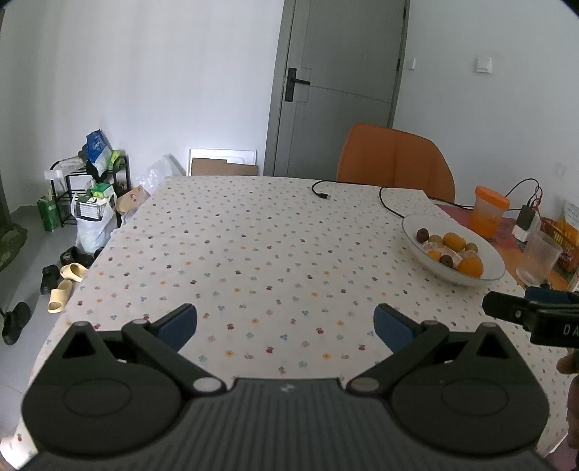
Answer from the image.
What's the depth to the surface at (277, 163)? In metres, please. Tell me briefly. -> Depth: 1.80 m.
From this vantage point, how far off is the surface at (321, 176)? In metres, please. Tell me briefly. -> I'd say 1.89 m.
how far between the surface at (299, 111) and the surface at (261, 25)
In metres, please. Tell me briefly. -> Somewhere around 0.66 m.
